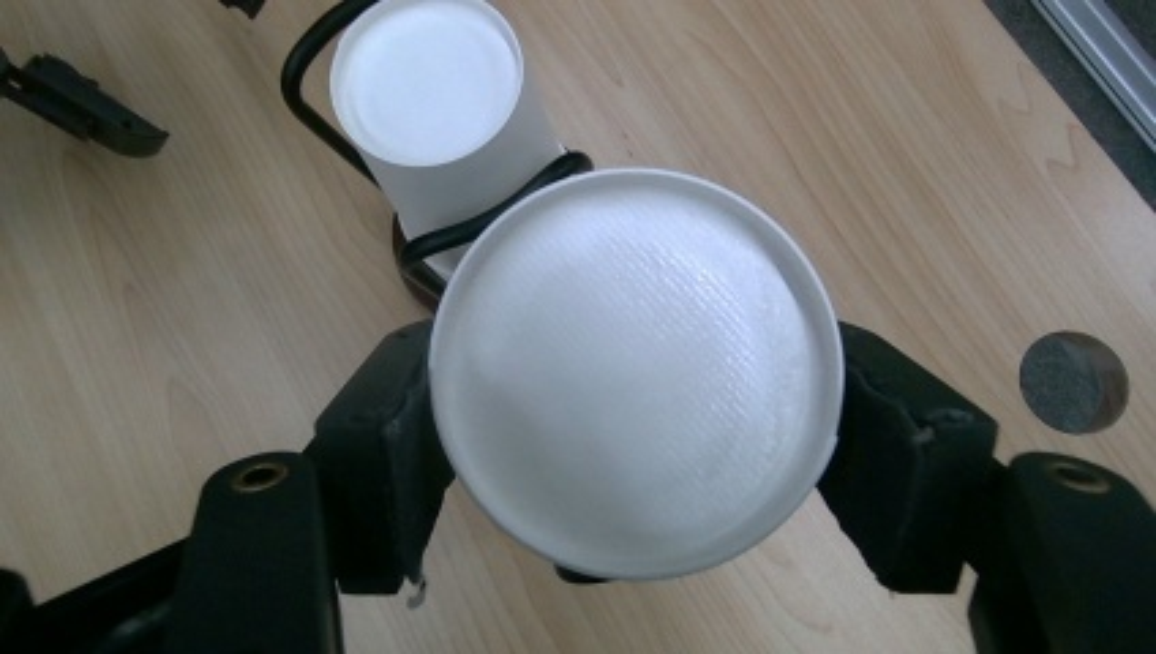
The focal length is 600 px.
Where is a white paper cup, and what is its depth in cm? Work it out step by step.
Location: (443, 118)
Edges: (356, 143), (522, 61)
Size in the image = √((522 − 356)² + (143 − 61)²) = 185 px
True size ≈ 5.2 cm
Distance = focal length × true size ÷ size in the image = 600 × 5.2 ÷ 185 = 16.9 cm
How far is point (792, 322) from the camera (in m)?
0.081
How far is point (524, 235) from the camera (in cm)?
8.5
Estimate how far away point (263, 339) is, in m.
0.306
